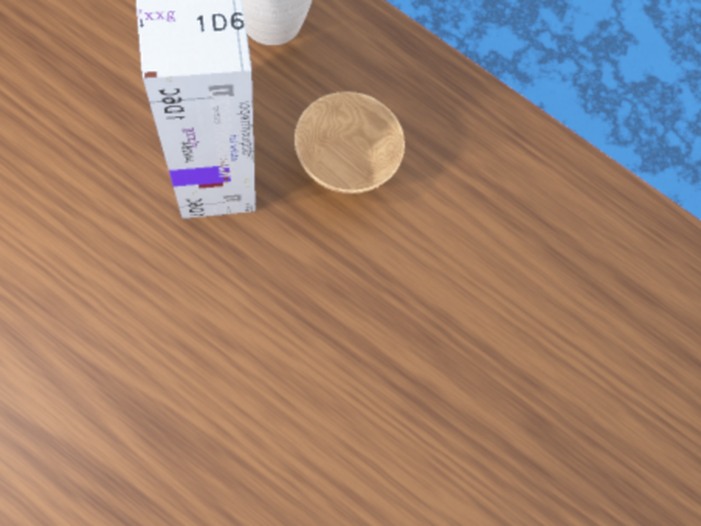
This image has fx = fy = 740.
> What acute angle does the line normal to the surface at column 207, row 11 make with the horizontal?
about 90 deg
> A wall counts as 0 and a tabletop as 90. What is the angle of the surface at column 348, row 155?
about 90 deg
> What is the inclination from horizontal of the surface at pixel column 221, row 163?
about 90 deg
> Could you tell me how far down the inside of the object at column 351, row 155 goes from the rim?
about 3.9 cm
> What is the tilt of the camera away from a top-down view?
about 20 deg
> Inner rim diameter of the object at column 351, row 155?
about 8.4 cm
